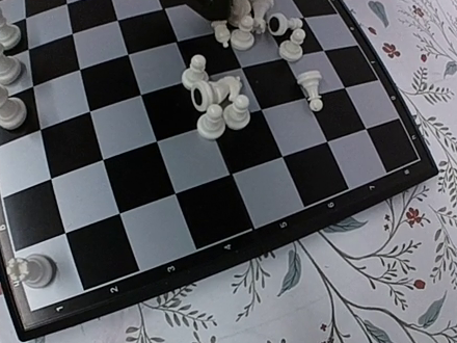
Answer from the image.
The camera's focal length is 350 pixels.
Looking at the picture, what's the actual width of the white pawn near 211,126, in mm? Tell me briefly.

That'd be about 15mm.

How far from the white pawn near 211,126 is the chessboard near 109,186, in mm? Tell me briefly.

They're about 64mm apart.

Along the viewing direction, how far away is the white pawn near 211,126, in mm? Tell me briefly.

That's 190mm.

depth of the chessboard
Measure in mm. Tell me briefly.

Maybe 180mm.

